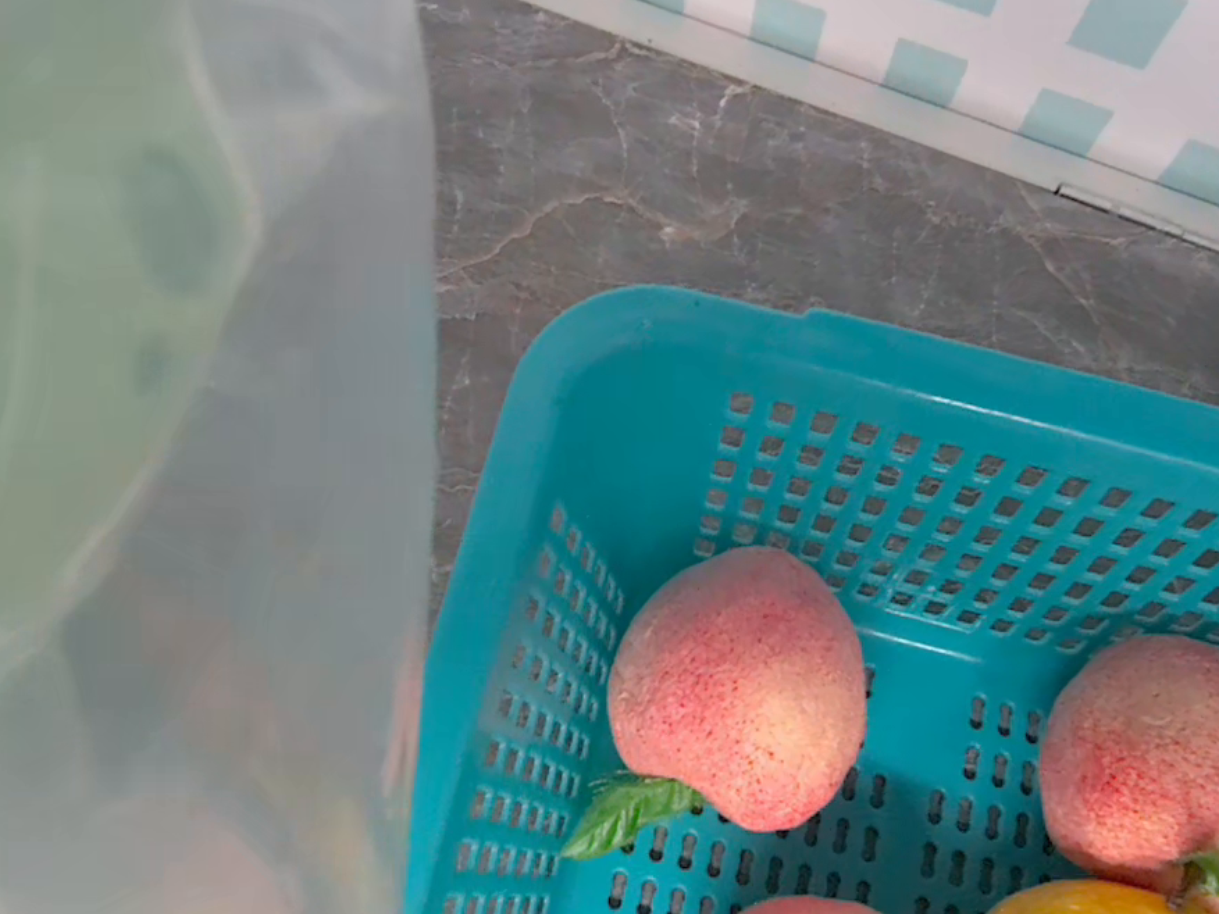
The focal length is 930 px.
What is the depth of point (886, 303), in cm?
34.9
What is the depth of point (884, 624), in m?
0.30
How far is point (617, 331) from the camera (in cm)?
22.2
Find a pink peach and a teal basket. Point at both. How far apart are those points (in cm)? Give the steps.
Pink peach: pixel (735, 677), depth ≈ 23.5 cm
Teal basket: pixel (1023, 514), depth ≈ 24.7 cm
Difference across the image ≈ 8.6 cm
Depth difference = 24.7 - 23.5 = 1.2 cm
Total distance = sqrt(difference across the image^2 + depth difference^2) = sqrt(8.6^2 + 1.2^2) = 8.7 cm
